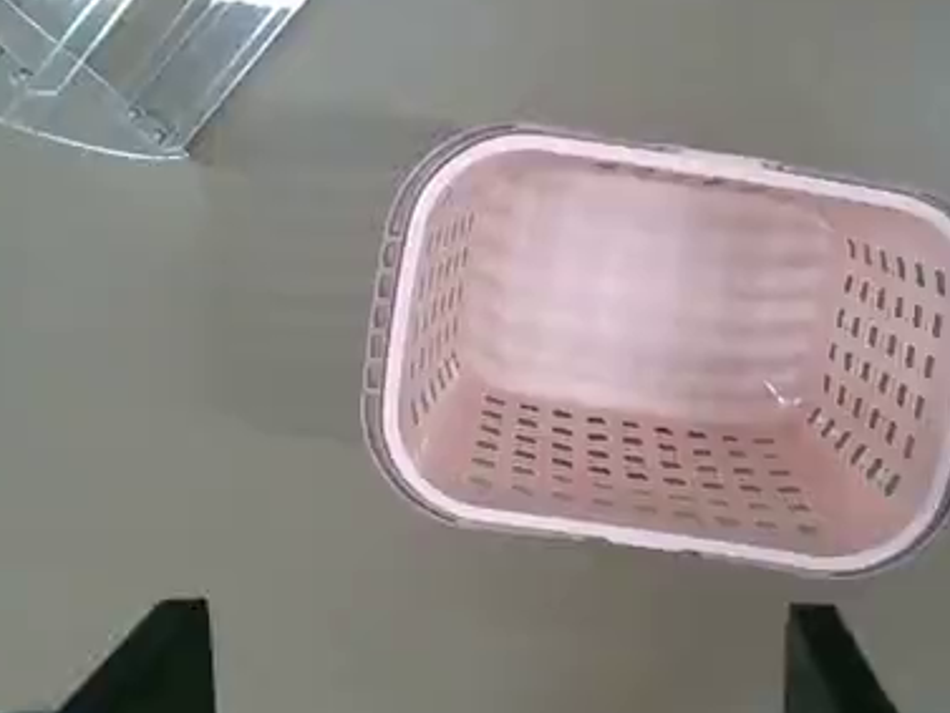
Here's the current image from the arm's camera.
With respect to the fingers, the pink basket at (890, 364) is located on the right.
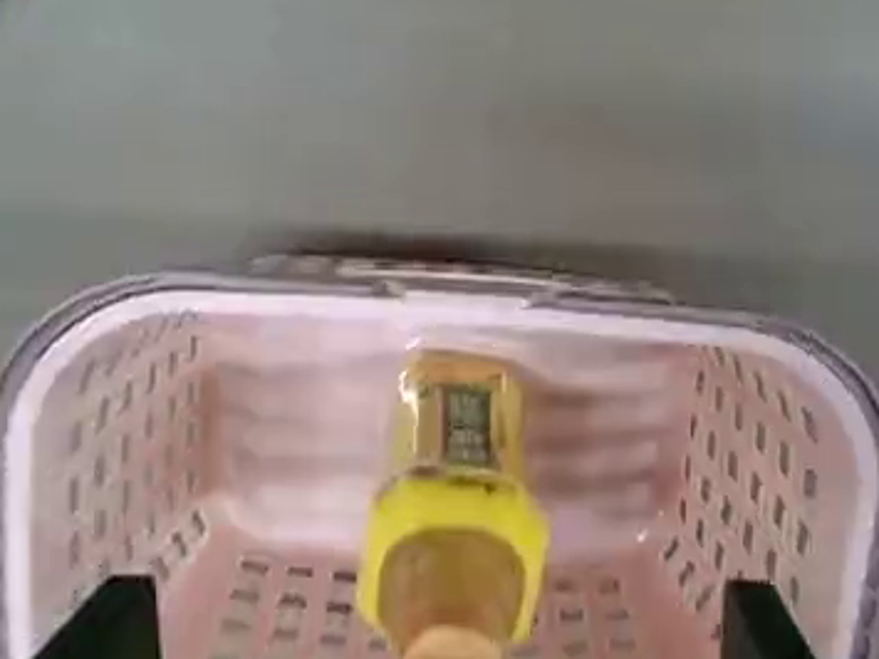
With respect to the fingers, the pink basket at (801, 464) is located on the right.
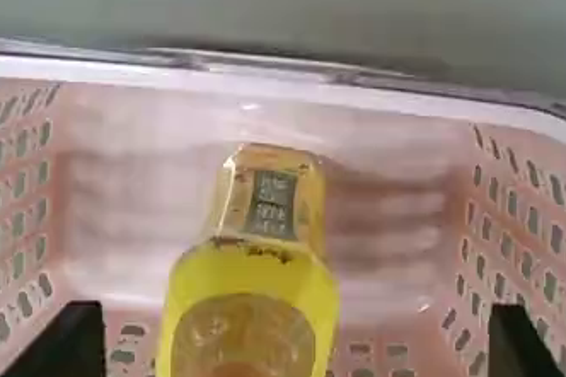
With respect to the fingers, the yellow drink at (248, 313) is located on the left.
